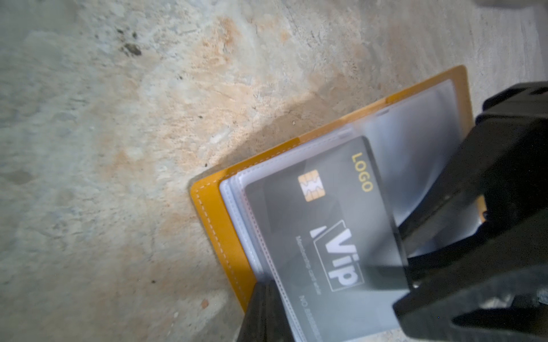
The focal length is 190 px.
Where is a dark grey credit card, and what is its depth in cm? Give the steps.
Pixel: (322, 214)
Edge pixels: (275, 269), (394, 225)
Span in pixels = √((394 − 275)² + (269 − 225)²) = 127 px
True span ≈ 5.4 cm
Distance = focal length × true span ÷ span in pixels = 190 × 5.4 ÷ 127 = 8.1 cm
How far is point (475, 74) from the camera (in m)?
0.216
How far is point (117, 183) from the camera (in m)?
0.077
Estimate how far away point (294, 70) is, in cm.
11.4
